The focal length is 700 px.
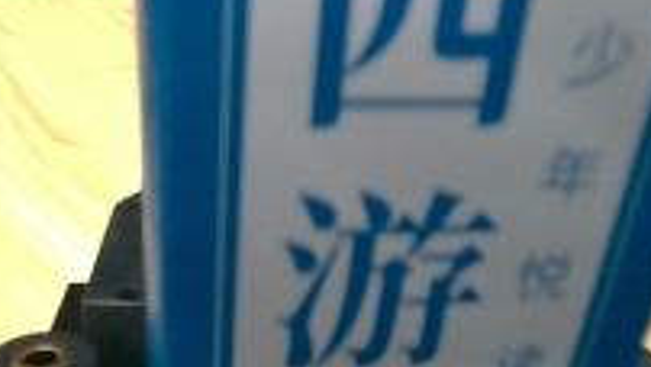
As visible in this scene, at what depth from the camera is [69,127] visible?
1.240ft

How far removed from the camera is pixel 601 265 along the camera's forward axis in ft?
0.176

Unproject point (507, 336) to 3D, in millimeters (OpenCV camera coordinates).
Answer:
(13, 11, 55)

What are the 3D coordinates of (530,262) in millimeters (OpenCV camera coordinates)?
(14, 6, 53)

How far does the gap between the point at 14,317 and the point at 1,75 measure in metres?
0.190

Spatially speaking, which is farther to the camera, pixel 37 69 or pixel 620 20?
pixel 37 69

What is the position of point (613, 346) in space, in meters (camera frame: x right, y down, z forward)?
(0.022, 0.012, 0.057)

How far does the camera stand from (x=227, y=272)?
4.9cm

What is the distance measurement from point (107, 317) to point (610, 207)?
0.050 metres

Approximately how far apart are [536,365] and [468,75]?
0.079ft

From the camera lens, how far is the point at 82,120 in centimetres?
38.4

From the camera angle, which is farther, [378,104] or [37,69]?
[37,69]

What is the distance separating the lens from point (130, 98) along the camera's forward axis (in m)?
0.412

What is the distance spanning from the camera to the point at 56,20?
0.463 m

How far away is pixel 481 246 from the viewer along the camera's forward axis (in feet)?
0.169

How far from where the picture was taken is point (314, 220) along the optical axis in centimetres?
4.8

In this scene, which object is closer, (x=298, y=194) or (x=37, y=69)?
(x=298, y=194)

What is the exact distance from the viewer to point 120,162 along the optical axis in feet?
1.190

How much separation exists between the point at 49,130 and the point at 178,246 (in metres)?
0.357

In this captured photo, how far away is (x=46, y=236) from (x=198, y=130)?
0.966 ft

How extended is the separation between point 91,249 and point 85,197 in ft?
0.120
